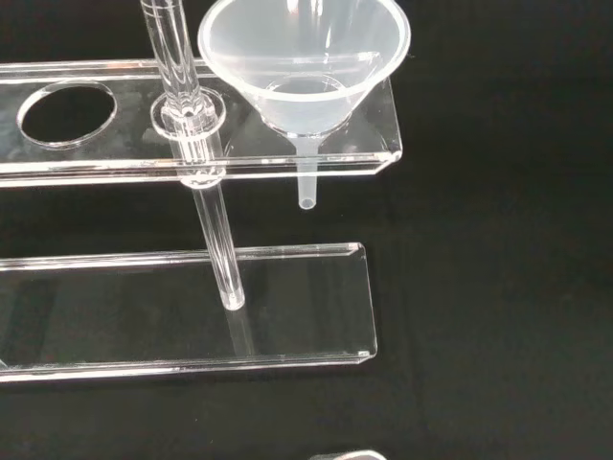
Query: Can you see whether the surface at <258, 110> or the base plate @ <288, 307> is farther from the camera?
Result: The base plate @ <288, 307>
Query: How far into the scene is the funnel @ <305, 62>, counting from the camera?
Result: Roughly 286 millimeters
Query: Is the surface at <180, 410> farther from the camera than the upright rod @ <196, 144>?
Result: Yes
Query: Could you estimate how far the surface at <387, 433> is from the camera?
Result: Roughly 369 millimeters
Query: What's the 3D distance the funnel @ <305, 62> to the base plate @ <288, 307>?
Result: Roughly 194 millimeters
Query: If I'm looking through this camera, how far away is the surface at <255, 62>?
Result: Roughly 275 millimeters
Query: So how far away from us is the surface at <104, 321> in this picture?
Result: Roughly 418 millimeters
